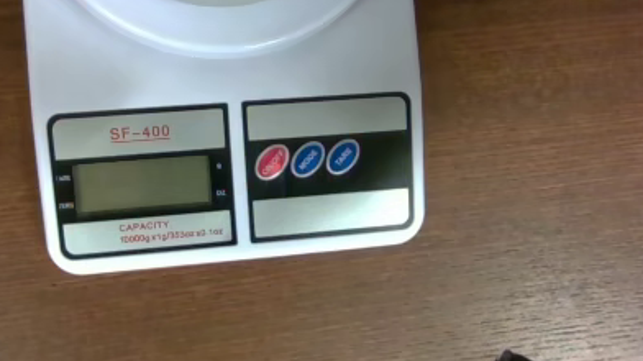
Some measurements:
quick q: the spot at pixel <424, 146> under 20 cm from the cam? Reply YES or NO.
NO.
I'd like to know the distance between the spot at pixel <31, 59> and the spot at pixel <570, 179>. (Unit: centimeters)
Roughly 24.0 cm.
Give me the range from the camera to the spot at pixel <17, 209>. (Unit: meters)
The spot at pixel <17, 209> sits about 0.203 m away.
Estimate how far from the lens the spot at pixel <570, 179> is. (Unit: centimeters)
It's about 26.5 cm away.
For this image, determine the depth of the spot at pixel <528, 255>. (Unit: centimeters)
Depth: 25.9 cm.
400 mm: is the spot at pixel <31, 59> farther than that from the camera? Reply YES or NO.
NO.
